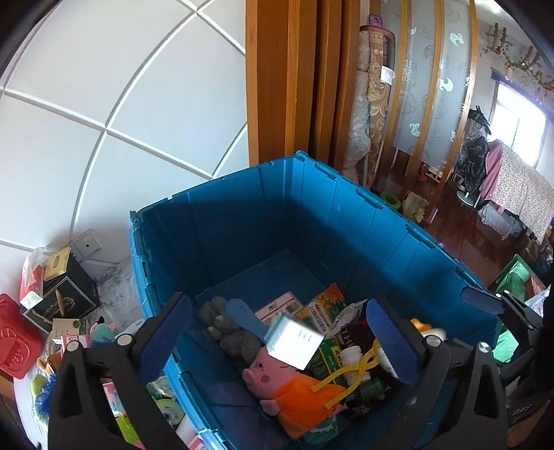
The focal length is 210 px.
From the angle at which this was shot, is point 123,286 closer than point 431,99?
Yes

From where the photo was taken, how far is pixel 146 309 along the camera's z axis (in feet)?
0.69

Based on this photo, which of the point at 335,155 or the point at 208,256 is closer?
the point at 208,256

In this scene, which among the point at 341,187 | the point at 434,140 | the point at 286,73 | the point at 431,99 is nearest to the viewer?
the point at 341,187

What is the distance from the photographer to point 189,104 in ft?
1.68

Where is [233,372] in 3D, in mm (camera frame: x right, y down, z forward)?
(-81, 262, 337)

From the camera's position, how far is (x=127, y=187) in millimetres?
518

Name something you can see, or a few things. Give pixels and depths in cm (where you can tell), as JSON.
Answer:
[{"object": "grey plush", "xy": [229, 332], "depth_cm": 41.3}, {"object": "blue bin", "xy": [277, 215], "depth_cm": 56.5}, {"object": "white box", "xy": [293, 344], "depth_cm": 15.5}, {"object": "red case", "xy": [14, 343]}, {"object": "pink pig plush", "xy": [277, 377], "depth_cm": 32.0}, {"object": "black box", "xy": [66, 294]}]

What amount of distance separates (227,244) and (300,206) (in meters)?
0.21

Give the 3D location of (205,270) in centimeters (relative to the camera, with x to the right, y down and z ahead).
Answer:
(-18.3, 9.3, 52.1)

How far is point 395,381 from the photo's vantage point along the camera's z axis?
29.6cm

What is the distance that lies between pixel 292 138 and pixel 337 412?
0.77m

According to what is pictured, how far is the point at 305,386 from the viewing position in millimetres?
296

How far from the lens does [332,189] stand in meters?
0.43

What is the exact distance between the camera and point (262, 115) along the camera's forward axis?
58.9 cm

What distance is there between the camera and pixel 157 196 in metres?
0.61

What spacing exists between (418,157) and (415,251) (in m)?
1.07

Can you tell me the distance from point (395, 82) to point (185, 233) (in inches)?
51.27
